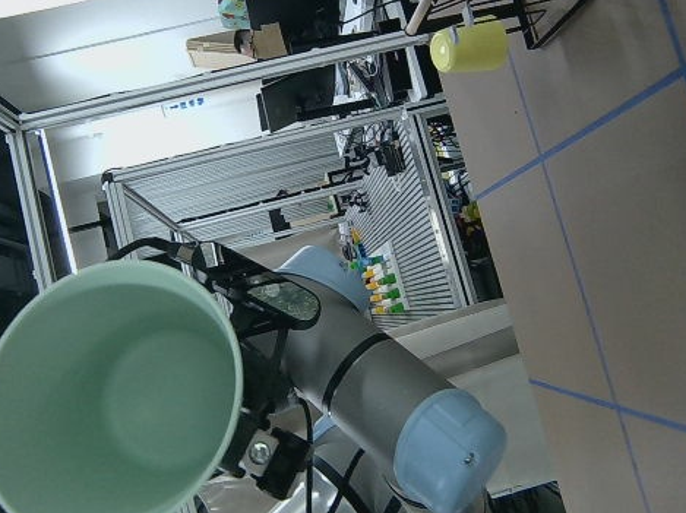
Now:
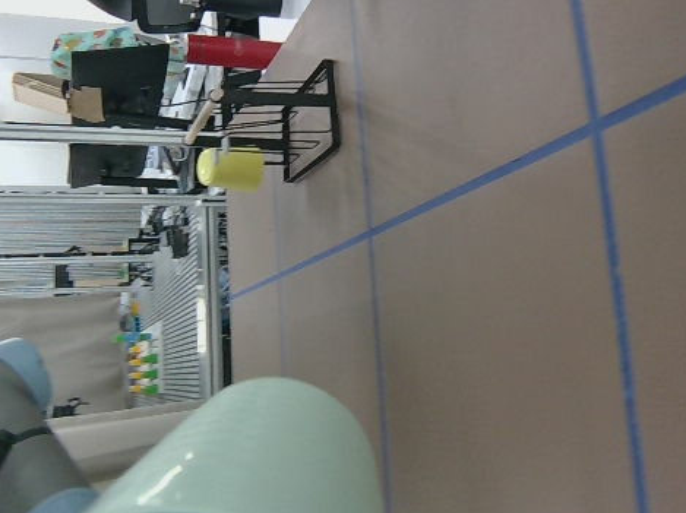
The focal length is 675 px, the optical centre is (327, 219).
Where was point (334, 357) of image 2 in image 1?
[649, 231]
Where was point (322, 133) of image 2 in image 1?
out of view
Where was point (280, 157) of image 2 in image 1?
[516, 22]
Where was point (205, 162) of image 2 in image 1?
[442, 45]
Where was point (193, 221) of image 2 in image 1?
[403, 133]
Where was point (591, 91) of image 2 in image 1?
out of view
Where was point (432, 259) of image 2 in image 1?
out of view
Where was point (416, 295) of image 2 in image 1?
out of view
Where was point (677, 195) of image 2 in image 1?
out of view
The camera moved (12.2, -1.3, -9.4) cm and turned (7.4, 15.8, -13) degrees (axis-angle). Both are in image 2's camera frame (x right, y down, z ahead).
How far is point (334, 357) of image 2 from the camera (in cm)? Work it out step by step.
Same point in image 1: (649, 231)
Lens distortion: small
Without the rotation = (649, 231) rotated by (-7.4, -15.8, 13) degrees = (427, 361)
Parallax in x = 427 - 334 = 93 px
Pixels from centre = 427 - 327 = 100 px
Depth = (focal length * move right - pixels from centre * move ahead) / parallax = (675 * 12.2 - 100 * (-9.4)) / 93 = (8235 - (-940)) / 93 = 9175 / 93 = 98.7 cm
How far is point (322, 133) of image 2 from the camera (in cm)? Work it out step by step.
Same point in image 1: out of view, so can't triangulate
Depth by eye: about 101.2 cm
